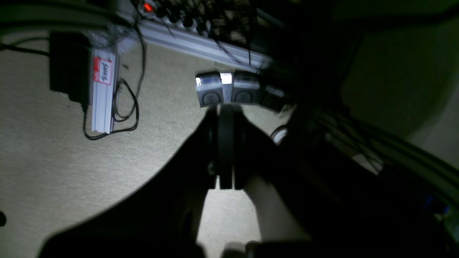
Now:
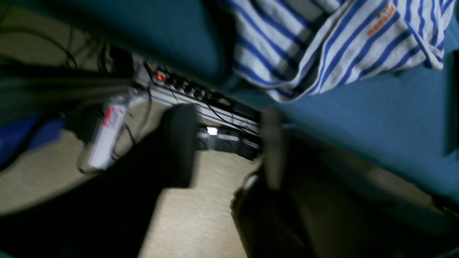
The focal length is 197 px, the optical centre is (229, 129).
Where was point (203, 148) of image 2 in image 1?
[217, 101]
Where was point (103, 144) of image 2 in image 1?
[101, 105]
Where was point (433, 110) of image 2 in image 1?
out of view
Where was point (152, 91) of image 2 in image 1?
[142, 28]
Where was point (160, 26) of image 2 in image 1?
out of view
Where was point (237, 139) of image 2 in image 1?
[258, 87]
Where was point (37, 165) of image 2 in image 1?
[42, 134]
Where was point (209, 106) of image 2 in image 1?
[218, 43]
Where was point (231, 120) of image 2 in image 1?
[249, 61]
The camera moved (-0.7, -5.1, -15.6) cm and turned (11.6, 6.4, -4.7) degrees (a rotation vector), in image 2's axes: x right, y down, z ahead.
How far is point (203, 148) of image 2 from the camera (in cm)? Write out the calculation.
Match in image 1: (217, 101)
Lens distortion: small
Corrected for the turn = (217, 101) rotated by (-11.6, -6.4, 4.7) degrees = (196, 139)
Disparity in y = 139 - 148 = -9 px, too small to triangulate
Estimated depth ~ 92.2 cm
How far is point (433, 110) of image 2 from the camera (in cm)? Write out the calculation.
Match in image 1: out of view, so can't triangulate
Estimated depth ~ 21.7 cm
